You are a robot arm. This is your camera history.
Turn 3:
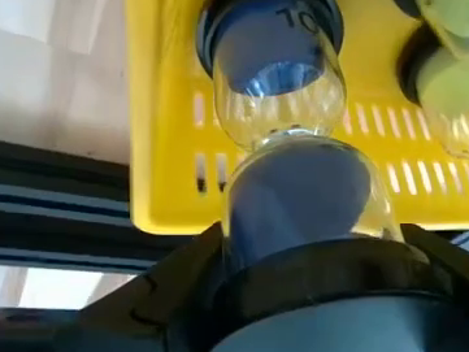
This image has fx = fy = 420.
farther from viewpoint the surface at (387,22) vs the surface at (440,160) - The surface at (440,160).
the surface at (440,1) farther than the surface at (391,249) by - 2.3 cm.
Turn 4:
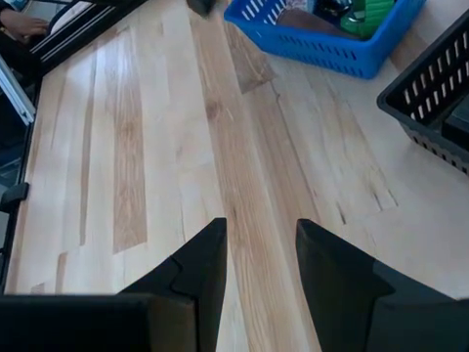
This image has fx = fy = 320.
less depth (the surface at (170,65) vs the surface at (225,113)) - The surface at (225,113).
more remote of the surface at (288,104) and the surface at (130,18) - The surface at (130,18).
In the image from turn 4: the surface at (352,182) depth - 23.8 cm.
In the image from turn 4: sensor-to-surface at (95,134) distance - 42.9 cm.
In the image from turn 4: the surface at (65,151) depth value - 44.8 cm.
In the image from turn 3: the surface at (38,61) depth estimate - 14.7 cm.
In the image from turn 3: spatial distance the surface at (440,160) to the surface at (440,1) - 8.3 cm.
